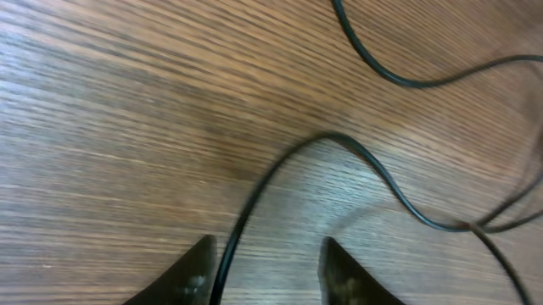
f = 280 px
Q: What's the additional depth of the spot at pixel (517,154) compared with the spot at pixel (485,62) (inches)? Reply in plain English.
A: That's about 1.0 inches.
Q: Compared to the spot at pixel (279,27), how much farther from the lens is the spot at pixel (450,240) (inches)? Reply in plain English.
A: Estimated 2.5 inches.
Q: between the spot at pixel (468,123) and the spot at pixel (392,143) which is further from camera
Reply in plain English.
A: The spot at pixel (468,123), by depth.
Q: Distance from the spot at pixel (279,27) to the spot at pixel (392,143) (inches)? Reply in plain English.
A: 3.3 inches
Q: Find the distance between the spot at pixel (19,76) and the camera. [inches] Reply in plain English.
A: 3.3 inches.
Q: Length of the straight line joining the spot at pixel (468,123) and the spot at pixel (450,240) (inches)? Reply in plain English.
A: 3.0 inches or so.
